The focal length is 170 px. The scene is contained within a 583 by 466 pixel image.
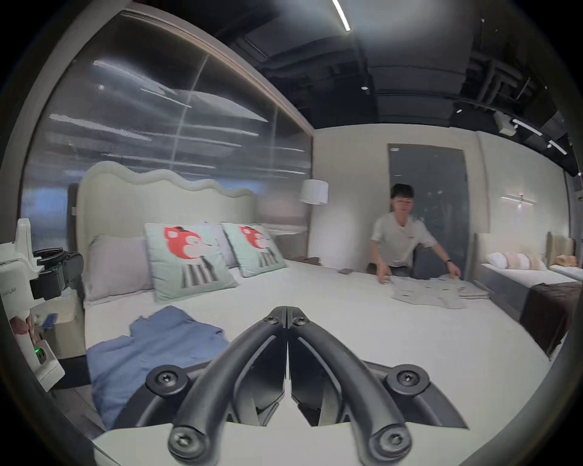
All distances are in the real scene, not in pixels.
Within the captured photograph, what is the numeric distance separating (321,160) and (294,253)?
5.686 ft

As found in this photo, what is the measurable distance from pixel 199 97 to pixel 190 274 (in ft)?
4.740

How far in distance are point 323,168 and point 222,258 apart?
8.607 ft

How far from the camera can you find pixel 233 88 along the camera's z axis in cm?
132.5

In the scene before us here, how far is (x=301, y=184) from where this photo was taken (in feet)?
8.899

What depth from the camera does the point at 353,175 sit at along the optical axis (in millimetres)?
2663

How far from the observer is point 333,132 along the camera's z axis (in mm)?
2804

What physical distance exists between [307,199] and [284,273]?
1.414 metres

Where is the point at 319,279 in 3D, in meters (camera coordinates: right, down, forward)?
(0.175, 0.279, 1.031)

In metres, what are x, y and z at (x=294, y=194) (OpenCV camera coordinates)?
(0.038, -0.587, 2.529)

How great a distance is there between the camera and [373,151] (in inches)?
97.60

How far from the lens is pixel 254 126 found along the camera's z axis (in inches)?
66.03

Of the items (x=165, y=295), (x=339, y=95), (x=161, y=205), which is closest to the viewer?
(x=165, y=295)

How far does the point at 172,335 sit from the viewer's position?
0.344 m

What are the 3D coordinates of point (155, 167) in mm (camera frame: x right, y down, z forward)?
(-903, -444, 852)

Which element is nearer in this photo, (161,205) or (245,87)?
(161,205)

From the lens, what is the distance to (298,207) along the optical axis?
266.0 centimetres

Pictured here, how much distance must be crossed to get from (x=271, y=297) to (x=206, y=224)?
796 millimetres

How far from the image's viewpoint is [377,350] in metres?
0.368

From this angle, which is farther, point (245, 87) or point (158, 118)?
point (245, 87)

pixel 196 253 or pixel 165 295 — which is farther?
pixel 196 253

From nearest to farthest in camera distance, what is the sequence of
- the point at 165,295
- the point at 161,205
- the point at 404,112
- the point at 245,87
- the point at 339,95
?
the point at 165,295
the point at 161,205
the point at 245,87
the point at 404,112
the point at 339,95

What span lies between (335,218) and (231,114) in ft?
7.072
